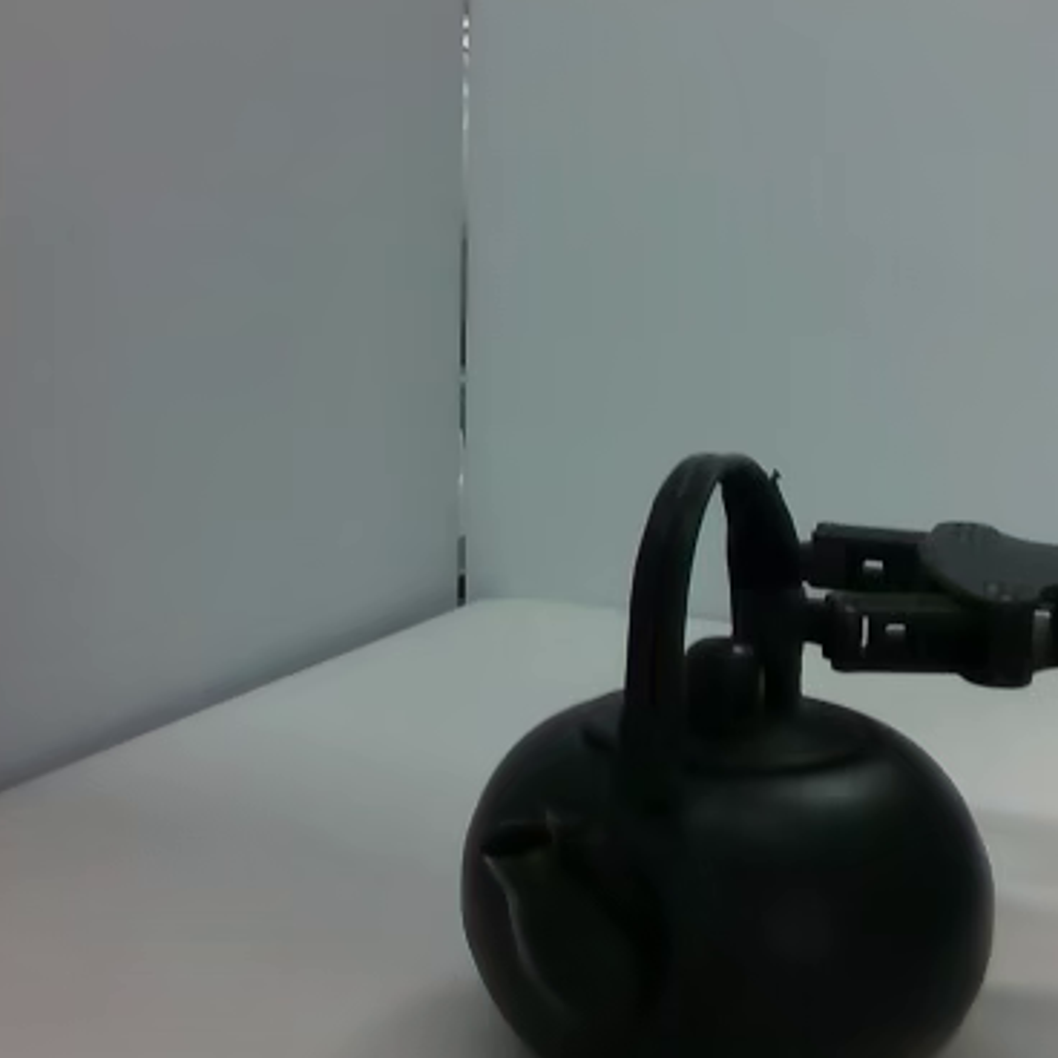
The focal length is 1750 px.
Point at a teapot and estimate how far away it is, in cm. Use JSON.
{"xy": [728, 892], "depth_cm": 39.9}
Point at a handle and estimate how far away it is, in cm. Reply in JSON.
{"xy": [760, 533], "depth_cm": 46.7}
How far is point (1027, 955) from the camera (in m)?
0.524
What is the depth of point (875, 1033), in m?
0.405
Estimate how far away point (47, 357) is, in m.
0.677
